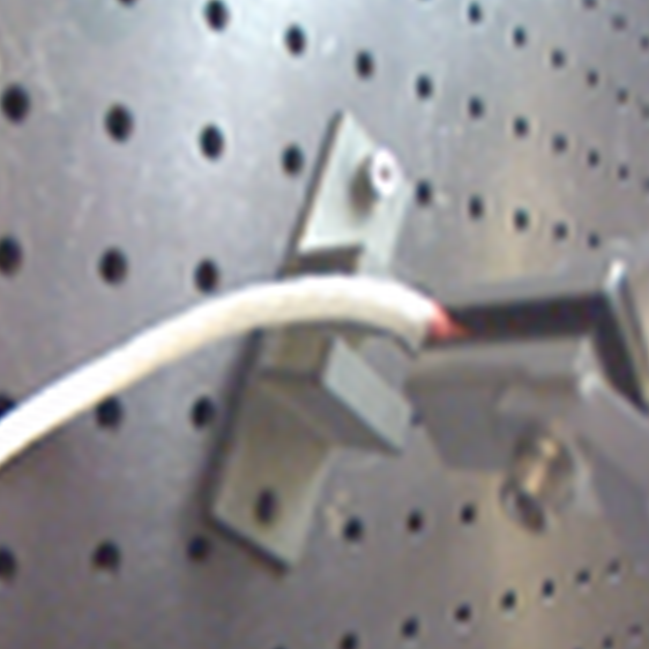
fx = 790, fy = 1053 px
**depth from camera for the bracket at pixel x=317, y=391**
17.8 cm

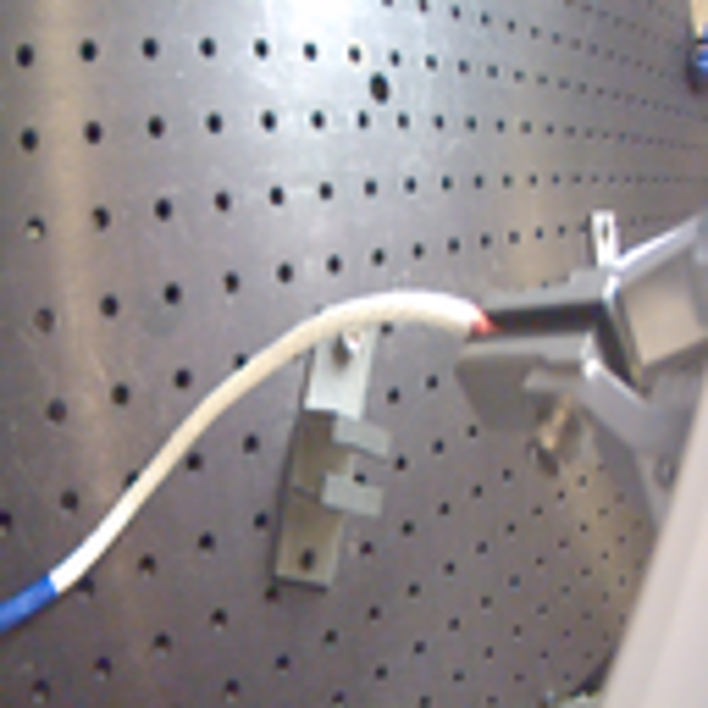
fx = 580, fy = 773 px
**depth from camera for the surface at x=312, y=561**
24.7 cm

